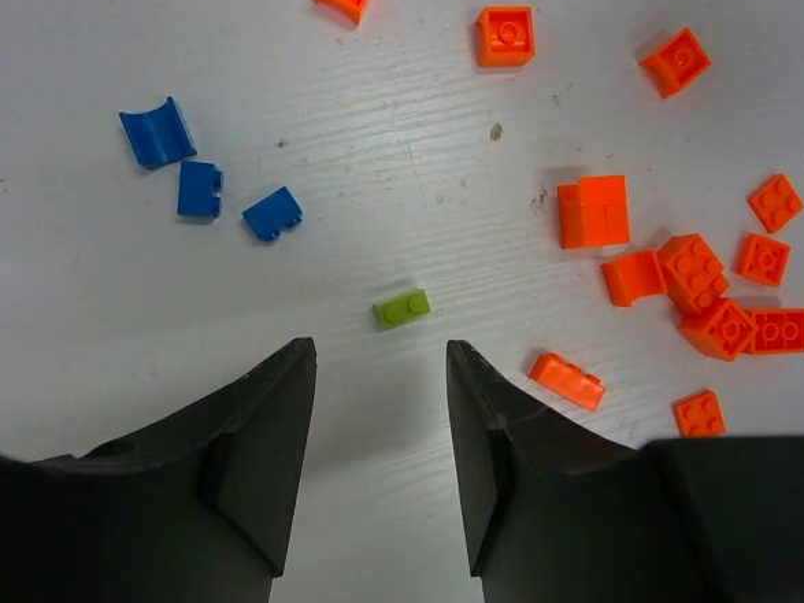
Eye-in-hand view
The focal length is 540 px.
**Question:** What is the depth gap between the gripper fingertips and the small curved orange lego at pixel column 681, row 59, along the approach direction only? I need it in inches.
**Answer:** roughly 3.7 in

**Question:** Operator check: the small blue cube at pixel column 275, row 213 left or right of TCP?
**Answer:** left

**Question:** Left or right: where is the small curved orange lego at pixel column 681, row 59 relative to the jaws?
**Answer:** right

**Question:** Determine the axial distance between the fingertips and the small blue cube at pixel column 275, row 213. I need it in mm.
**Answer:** roughly 39 mm

